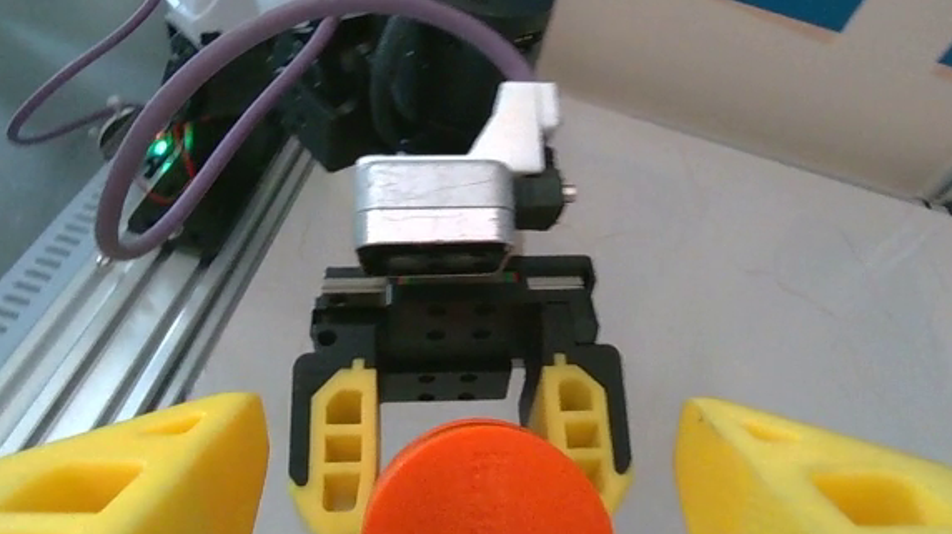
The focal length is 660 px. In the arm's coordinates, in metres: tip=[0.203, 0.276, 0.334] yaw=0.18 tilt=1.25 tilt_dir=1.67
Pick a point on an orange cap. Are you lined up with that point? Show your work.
Orange cap: pixel (483, 508)
Going straight down, the gripper lands at: (422, 517)
Offset right in the picture ~ 0.011 m
Offset up in the picture ~ 0.002 m
Picture right, in the arm's axes = (cos(yaw), sin(yaw)) = (cos(0.18), sin(0.18)) = (0.984, 0.179)
Picture up, in the arm's axes = (-sin(yaw), cos(yaw)) = (-0.179, 0.984)
Move = offset right * picture right + offset up * picture up = 0.011 * (0.984, 0.179) + 0.002 * (-0.179, 0.984) = (0.010, 0.004) m
Target = tip + move = (0.203, 0.276) + (0.010, 0.004) = (0.213, 0.280) m
Length of the move = sqrt(0.010**2 + 0.004**2) = 0.011 m
Lined up (within 0.02 m)? 0.011 < 0.02, so yes
